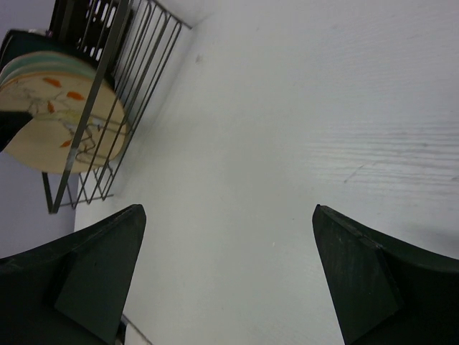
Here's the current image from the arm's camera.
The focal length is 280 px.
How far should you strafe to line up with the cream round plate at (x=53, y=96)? Close to 27.9 cm left.
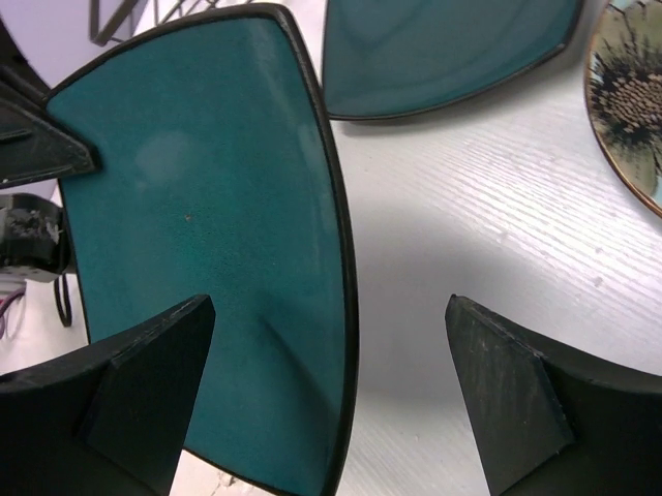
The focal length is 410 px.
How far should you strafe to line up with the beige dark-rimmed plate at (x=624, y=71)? Close to 14.5 cm right.
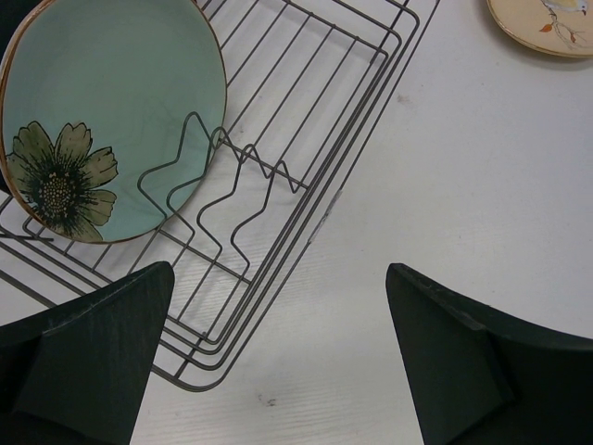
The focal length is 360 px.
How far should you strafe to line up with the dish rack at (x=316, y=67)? Close to 3.1 cm right.
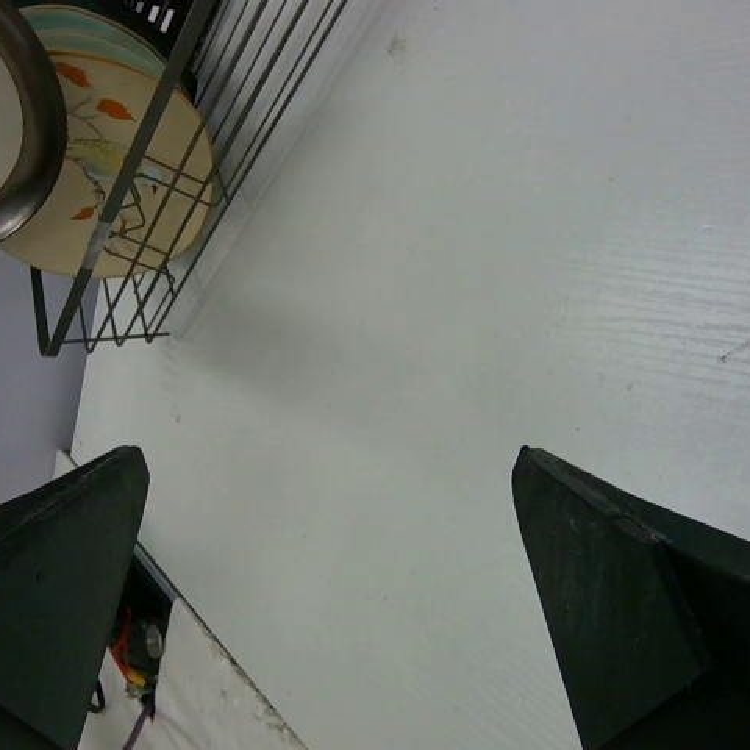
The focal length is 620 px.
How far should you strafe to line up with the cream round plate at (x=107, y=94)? Close to 16.3 cm left.
